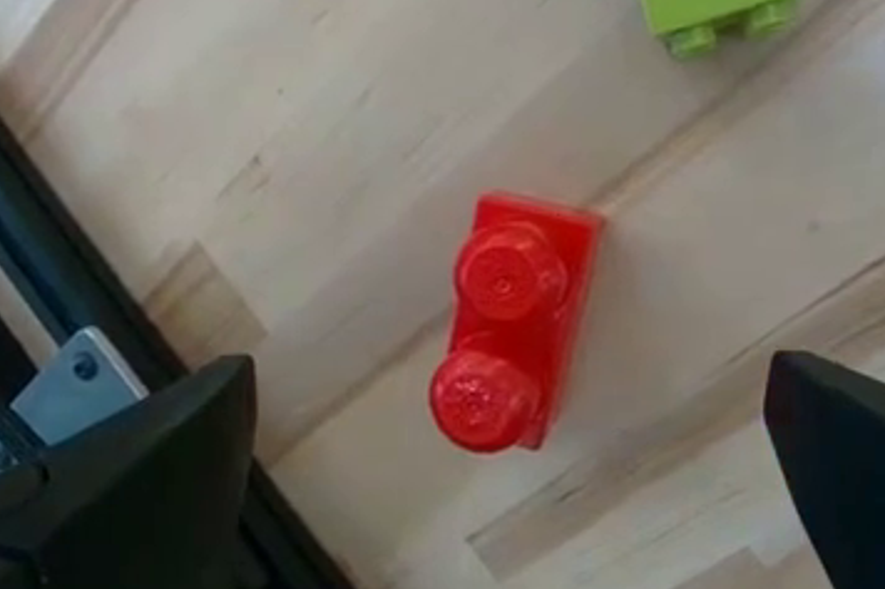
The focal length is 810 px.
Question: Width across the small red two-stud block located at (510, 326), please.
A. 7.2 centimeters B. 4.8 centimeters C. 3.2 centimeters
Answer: C. 3.2 centimeters

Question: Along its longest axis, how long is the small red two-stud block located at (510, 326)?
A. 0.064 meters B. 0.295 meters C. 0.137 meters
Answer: A. 0.064 meters

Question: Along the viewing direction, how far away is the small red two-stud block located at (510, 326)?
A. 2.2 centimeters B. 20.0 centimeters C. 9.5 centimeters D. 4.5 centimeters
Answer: B. 20.0 centimeters

